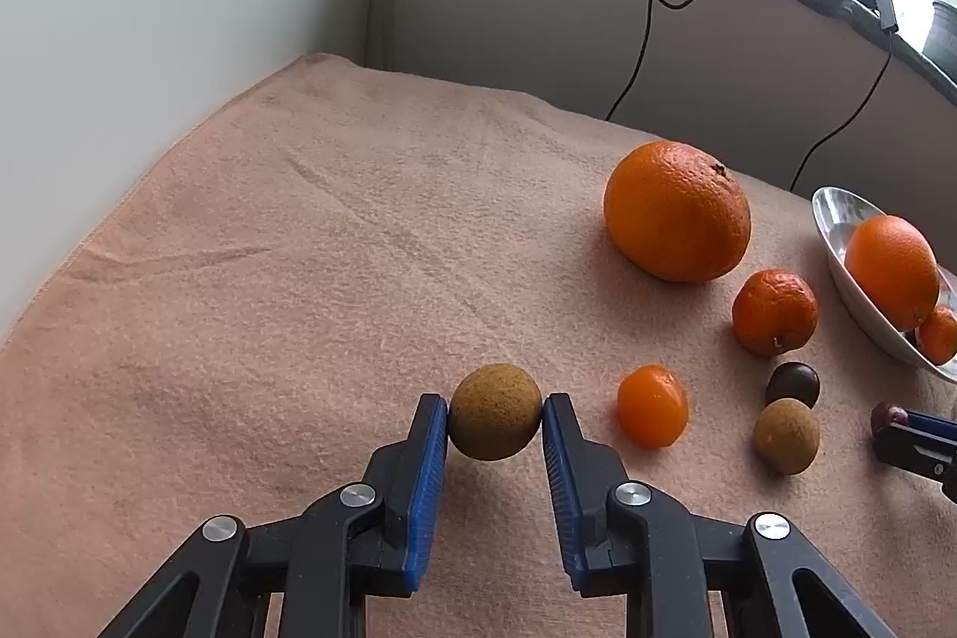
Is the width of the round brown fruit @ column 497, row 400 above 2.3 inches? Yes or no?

No

